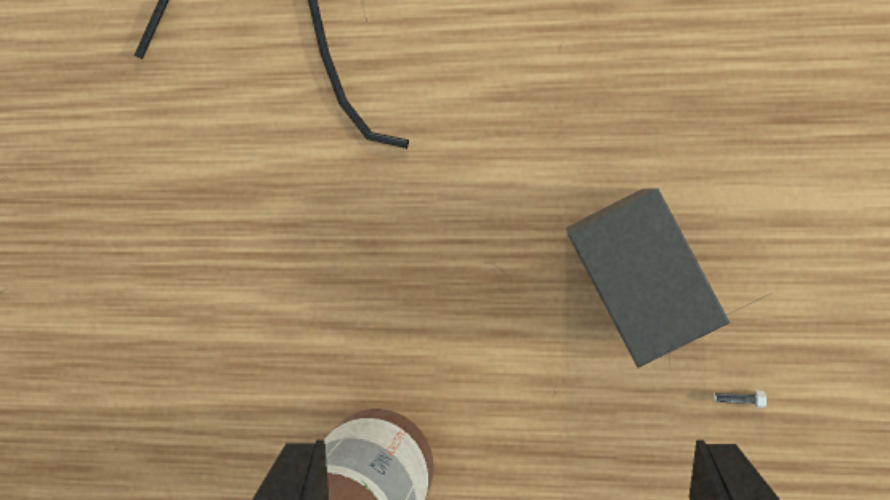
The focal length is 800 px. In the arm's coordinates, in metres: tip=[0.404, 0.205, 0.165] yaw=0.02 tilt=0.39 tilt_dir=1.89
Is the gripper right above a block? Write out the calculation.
Block: pixel (647, 276)
Spot straight below the gripper: (535, 326)
Error right in the picture ≈ 0.041 m
Error up in the picture ≈ 0.028 m
Picture right, in the arm's axes = (cos(yaw), sin(yaw)) = (cos(0.02), sin(0.02)) = (1.000, 0.020)
Picture up, in the arm's axes = (-sin(yaw), cos(yaw)) = (-0.020, 1.000)
Move = error right * picture right + error up * picture up = 0.041 * (1.000, 0.020) + 0.028 * (-0.020, 1.000) = (0.040, 0.029) m
New position = tip + move = (0.404, 0.205) + (0.040, 0.029) = (0.444, 0.234) m
Length of the move = sqrt(0.040^2 + 0.029^2) = 0.049 m
Lined up (within 0.02 m)? 0.049 >= 0.02, so no
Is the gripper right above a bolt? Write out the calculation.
Bolt: pixel (754, 398)
Spot straight below the gripper: (535, 326)
Error right in the picture ≈ 0.088 m
Error up in the picture ≈ -0.026 m
Picture right, in the arm's axes = (cos(yaw), sin(yaw)) = (cos(0.02), sin(0.02)) = (1.000, 0.020)
Picture up, in the arm's axes = (-sin(yaw), cos(yaw)) = (-0.020, 1.000)
Move = error right * picture right + error up * picture up = 0.088 * (1.000, 0.020) + (-0.026) * (-0.020, 1.000) = (0.089, -0.024) m
New position = tip + move = (0.404, 0.205) + (0.089, -0.024) = (0.493, 0.181) m
Length of the move = sqrt(0.089^2 + (-0.024)^2) = 0.092 m
Lined up (within 0.02 m)? 0.092 >= 0.02, so no
